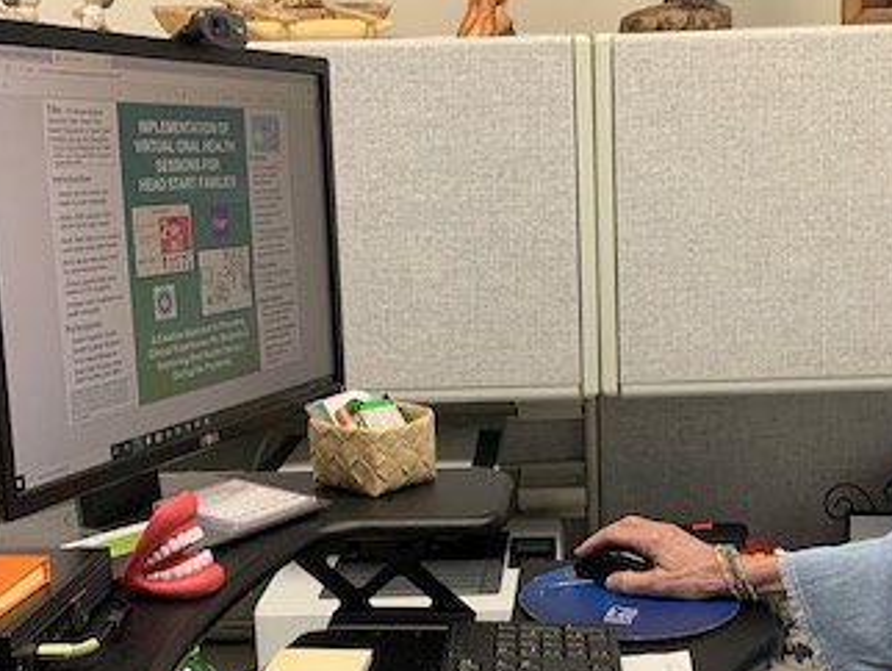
Measured from the camera, the computer monitor at (139, 256) is 869 mm away.
